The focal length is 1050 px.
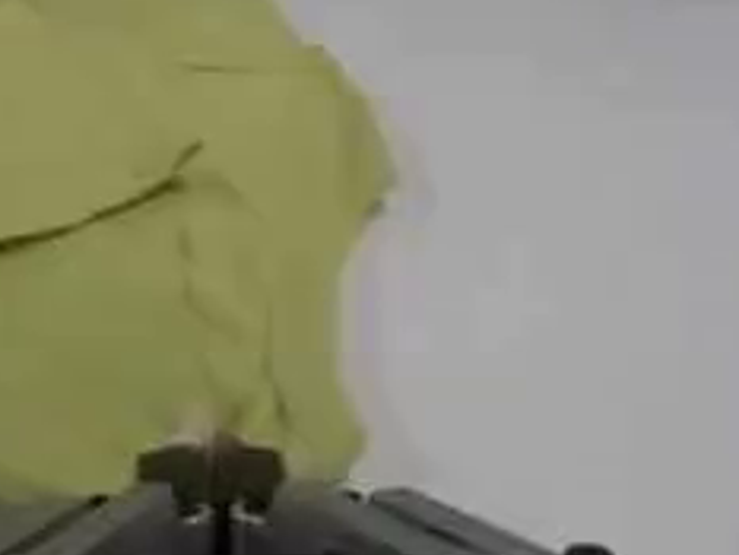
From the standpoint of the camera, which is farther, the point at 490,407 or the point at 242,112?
the point at 242,112

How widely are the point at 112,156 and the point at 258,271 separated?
0.082 metres

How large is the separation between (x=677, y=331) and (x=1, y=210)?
218 millimetres

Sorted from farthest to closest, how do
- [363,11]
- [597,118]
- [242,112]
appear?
[363,11] > [597,118] > [242,112]

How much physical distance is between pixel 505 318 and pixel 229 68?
0.600ft

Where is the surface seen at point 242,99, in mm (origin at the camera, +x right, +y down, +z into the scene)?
(-52, -72, 425)

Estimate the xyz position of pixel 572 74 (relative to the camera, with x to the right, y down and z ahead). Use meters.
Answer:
(0.091, -0.094, 0.507)

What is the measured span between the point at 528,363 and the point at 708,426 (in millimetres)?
50

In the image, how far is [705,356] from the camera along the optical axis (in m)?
0.339

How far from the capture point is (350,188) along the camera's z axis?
0.383m

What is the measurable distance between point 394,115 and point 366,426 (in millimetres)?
189

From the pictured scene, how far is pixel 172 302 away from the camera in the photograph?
31.1 cm

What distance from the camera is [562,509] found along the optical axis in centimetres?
27.5

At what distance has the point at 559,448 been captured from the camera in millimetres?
294

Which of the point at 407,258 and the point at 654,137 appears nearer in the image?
the point at 407,258

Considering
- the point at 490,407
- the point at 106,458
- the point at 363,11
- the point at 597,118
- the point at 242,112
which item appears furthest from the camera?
the point at 363,11

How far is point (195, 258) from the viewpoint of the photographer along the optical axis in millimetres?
328

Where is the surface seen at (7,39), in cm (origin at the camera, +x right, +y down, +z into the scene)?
(-15.7, -10.4, 43.7)

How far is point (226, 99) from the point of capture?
16.70 inches

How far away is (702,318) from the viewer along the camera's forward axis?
1.170 feet

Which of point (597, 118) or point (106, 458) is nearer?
point (106, 458)

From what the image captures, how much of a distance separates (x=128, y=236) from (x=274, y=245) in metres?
0.048

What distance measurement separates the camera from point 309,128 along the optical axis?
1.350ft
